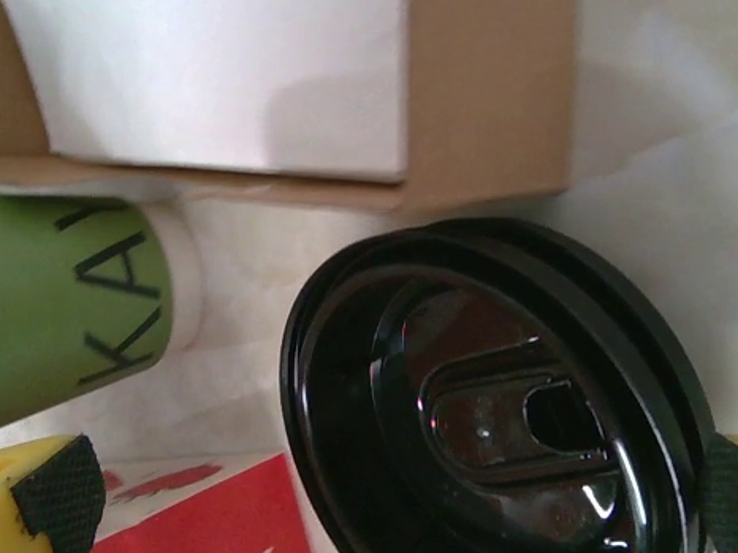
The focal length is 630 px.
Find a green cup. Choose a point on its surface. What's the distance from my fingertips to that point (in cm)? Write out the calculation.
Where the fingertips would meet: pixel (403, 467), depth ≈ 9.3 cm
Green cup: pixel (37, 311), depth ≈ 17.6 cm
Forward = object depth − fingertip depth = 17.6 − 9.3 = 8.3 cm
Right of the fingertips ≈ -10.4 cm
Down from the fingertips ≈ -1.3 cm
Distance = √(forward² + right² + down²) = √(8.3² + (-10.4)² + (-1.3)²) = 13.4 cm
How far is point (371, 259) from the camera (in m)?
0.126
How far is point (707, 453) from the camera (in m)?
0.094
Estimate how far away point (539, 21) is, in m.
0.115
